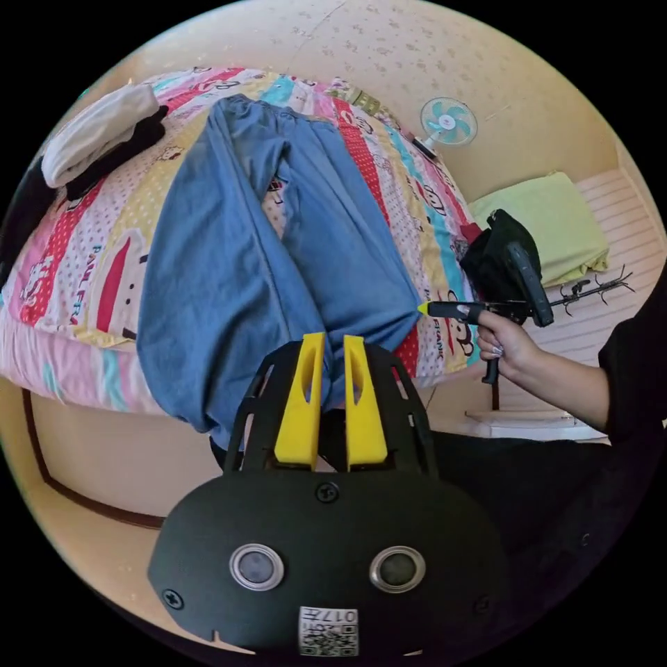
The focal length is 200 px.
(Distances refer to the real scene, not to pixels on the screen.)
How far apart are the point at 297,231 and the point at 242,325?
183 millimetres

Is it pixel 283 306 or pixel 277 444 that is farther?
pixel 283 306

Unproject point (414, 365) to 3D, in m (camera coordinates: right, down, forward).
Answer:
(0.147, 0.047, 0.351)

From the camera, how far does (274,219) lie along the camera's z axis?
27.1cm

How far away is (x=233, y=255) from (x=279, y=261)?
0.203 feet

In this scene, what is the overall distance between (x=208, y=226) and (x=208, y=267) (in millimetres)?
67

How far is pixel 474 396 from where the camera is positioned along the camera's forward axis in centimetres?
167.2

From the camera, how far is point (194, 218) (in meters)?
0.195

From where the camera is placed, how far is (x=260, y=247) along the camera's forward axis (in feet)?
0.761

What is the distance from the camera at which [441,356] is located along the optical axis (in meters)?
0.398

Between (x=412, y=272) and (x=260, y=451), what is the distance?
1.474 ft

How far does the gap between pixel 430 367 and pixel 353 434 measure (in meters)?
0.364

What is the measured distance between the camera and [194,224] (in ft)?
0.641

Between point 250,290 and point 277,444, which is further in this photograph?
point 250,290

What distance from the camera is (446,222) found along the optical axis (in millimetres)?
588

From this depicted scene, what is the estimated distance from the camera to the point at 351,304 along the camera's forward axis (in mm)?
301

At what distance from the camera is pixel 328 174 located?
335 mm

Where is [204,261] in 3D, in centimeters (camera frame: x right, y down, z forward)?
(-16.7, -10.0, 20.3)

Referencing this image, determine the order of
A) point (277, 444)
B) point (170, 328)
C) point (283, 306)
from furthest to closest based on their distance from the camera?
point (283, 306) > point (170, 328) > point (277, 444)

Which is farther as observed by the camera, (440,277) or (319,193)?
(440,277)

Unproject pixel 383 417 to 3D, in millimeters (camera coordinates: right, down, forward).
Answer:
(19, 31, 75)

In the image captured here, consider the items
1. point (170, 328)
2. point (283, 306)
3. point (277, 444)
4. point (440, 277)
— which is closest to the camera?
point (277, 444)

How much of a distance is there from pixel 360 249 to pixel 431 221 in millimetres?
412
